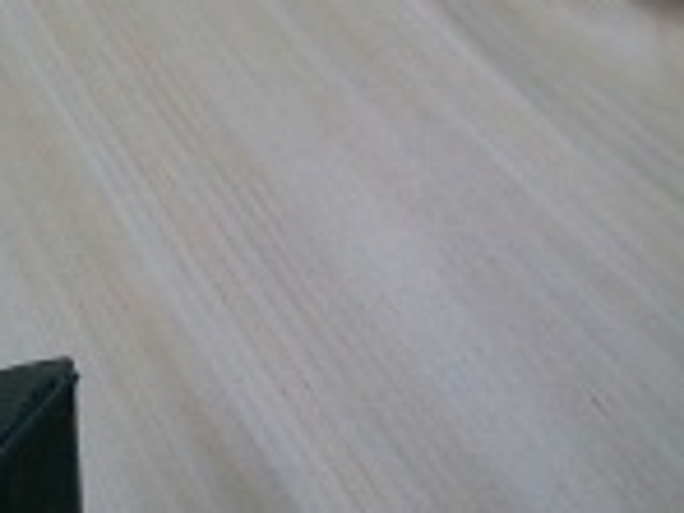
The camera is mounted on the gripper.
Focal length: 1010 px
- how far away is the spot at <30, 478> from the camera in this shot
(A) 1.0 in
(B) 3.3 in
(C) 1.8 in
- (B) 3.3 in
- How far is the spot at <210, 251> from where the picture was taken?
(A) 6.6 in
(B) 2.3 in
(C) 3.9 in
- (A) 6.6 in
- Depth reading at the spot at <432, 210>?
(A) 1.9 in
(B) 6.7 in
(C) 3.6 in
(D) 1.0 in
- (B) 6.7 in
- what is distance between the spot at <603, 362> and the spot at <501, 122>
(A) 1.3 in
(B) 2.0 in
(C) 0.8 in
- (B) 2.0 in
